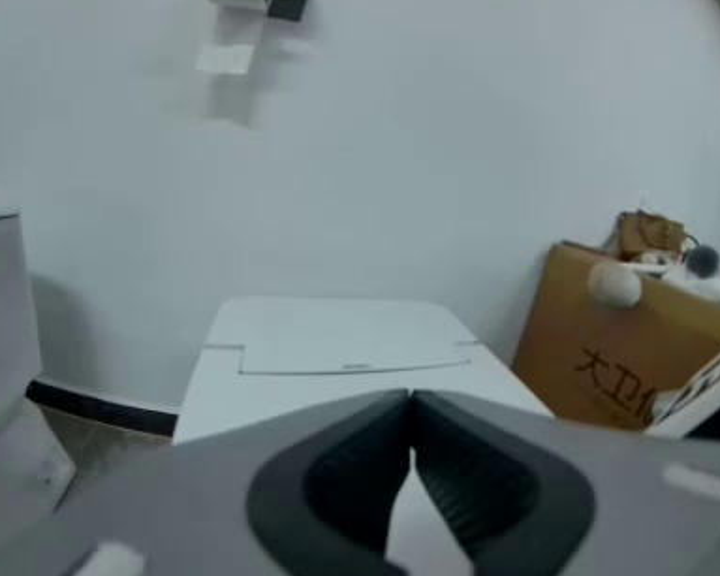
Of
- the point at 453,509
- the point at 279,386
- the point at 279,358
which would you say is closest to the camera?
the point at 453,509

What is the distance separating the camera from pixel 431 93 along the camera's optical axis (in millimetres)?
504

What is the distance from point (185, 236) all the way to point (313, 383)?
433 mm

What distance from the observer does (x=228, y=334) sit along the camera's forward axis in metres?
0.369

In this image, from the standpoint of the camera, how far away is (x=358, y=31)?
440 mm

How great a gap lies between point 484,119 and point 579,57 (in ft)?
1.372

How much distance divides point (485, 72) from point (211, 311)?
0.825 meters

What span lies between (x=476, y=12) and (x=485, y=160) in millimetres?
369

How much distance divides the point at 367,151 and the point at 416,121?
126 mm

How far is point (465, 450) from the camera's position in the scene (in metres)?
0.078

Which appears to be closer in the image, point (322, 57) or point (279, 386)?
point (279, 386)

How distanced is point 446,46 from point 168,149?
0.625 m

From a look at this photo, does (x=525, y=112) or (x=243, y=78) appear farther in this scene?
(x=525, y=112)

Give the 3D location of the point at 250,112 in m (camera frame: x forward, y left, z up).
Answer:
(0.479, 0.223, 0.332)

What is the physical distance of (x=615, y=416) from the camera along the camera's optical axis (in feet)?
1.427

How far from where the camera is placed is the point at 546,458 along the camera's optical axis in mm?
56

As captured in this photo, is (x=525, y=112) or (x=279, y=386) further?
(x=525, y=112)

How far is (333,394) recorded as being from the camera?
1.003 ft

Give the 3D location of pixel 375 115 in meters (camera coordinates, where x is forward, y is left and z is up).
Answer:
(0.512, -0.023, 0.349)

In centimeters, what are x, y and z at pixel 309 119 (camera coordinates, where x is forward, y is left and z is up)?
(50.0, 10.9, 32.7)

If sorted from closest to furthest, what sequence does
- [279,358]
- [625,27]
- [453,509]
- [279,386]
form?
[453,509]
[279,386]
[279,358]
[625,27]

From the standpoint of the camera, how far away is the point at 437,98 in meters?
0.510

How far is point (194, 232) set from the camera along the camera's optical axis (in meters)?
0.543
